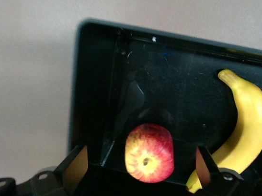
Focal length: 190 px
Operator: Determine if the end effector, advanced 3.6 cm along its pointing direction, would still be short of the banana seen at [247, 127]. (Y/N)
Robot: Y.
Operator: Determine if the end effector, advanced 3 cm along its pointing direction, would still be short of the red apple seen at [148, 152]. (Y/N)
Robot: Y.
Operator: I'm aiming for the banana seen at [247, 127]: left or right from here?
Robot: right
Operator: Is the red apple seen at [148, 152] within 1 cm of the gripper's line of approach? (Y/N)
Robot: N.
